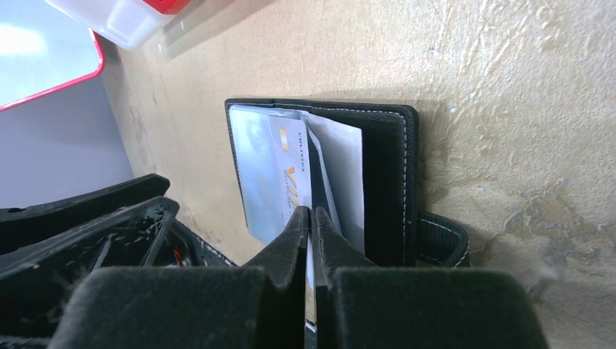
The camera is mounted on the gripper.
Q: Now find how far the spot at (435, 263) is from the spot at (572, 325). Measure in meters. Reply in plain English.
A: Somewhere around 0.044 meters.
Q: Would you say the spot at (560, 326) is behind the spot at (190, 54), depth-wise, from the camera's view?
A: no
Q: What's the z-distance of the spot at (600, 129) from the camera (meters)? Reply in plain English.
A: Roughly 0.080 meters from the viewpoint.
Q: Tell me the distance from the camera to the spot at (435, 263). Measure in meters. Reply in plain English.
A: Depth: 0.124 meters.
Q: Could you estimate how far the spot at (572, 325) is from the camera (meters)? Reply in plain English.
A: It's about 0.099 meters away.
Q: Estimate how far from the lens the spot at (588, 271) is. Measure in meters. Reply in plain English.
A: The spot at (588, 271) sits about 0.091 meters away.
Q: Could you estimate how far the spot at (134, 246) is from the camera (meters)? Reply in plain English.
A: It's roughly 0.169 meters from the lens.
